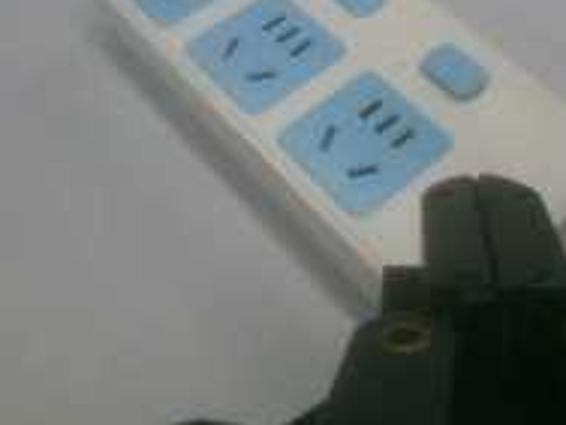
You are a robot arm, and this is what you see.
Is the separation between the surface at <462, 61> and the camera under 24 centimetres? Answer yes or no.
yes
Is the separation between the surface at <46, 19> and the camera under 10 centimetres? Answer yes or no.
no
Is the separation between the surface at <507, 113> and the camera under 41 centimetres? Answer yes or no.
yes
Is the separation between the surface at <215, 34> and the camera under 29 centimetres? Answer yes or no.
yes
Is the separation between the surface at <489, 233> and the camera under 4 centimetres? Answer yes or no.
no
